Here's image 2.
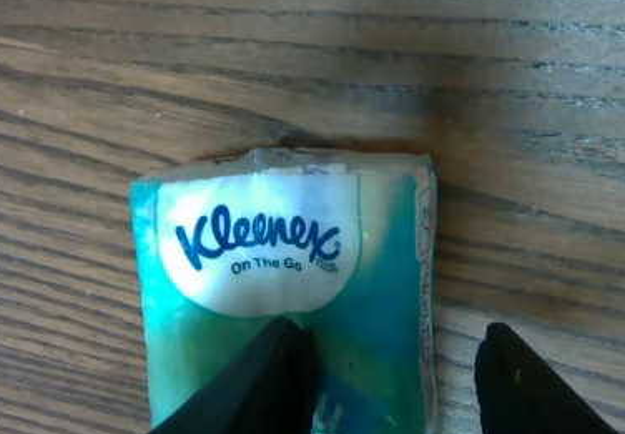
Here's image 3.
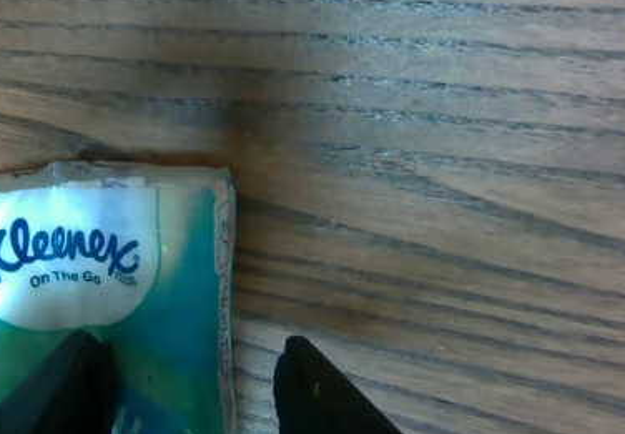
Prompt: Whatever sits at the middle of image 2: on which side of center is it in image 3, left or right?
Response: left

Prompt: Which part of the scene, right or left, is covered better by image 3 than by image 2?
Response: right

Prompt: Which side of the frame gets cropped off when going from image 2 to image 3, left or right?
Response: left

